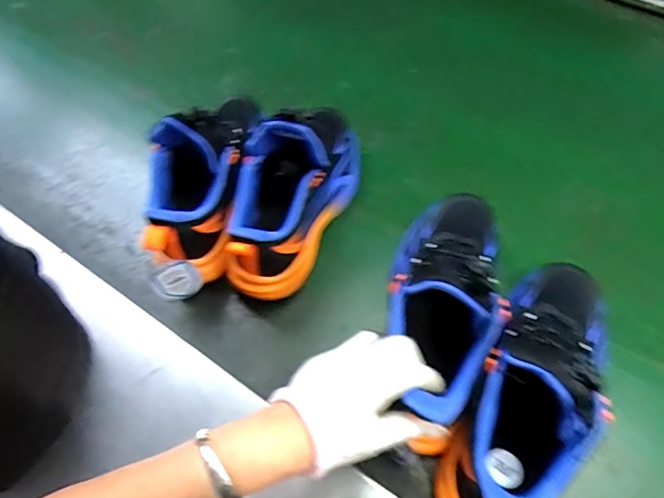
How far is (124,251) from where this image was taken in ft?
1.758

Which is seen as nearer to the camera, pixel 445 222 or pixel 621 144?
pixel 445 222

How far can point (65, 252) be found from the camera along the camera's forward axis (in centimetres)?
52.5

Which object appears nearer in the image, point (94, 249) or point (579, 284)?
point (579, 284)

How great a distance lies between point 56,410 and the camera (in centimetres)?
41.7

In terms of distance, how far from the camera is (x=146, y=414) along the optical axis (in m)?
0.435

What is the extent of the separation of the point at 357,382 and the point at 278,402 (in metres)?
0.061

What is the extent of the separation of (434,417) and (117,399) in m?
0.284

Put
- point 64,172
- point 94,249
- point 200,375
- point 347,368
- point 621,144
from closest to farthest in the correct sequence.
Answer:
point 347,368, point 200,375, point 94,249, point 64,172, point 621,144

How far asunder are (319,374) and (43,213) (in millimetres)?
413

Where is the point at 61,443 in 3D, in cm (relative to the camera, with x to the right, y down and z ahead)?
(-23.9, 17.1, 42.0)

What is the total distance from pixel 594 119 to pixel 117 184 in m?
0.669

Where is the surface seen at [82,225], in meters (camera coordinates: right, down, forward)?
(-0.293, -0.028, 0.559)

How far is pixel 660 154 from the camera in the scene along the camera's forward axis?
67.4 centimetres

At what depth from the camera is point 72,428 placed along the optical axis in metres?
0.426

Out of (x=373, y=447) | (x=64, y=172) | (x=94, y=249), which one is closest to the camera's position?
(x=373, y=447)

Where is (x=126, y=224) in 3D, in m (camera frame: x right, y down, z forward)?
(-0.232, -0.027, 0.538)

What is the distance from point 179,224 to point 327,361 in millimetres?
183

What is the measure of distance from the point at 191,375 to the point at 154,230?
0.141m

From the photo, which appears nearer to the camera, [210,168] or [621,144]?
[210,168]

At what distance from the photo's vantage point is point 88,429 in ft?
1.399

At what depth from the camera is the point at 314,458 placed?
0.323 meters

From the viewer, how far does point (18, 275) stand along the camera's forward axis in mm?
342
